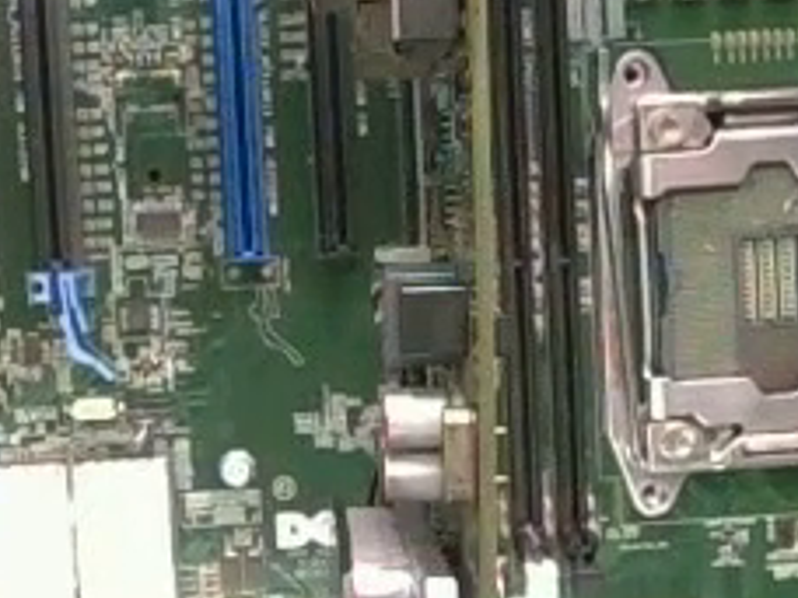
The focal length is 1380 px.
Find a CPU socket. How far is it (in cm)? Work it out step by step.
Pixel: (761, 218)
Edge pixels: (758, 93), (775, 467)
Size in pixels = √((775 - 758)² + (467 - 93)²) = 374 px
Real size ≈ 8.3 cm
Depth = focal length × real size / size in pixels = 1380 × 8.3 / 374 = 30.6 cm
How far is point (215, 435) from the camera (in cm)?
30.6
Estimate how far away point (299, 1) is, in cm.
30.0
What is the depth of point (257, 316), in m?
0.30
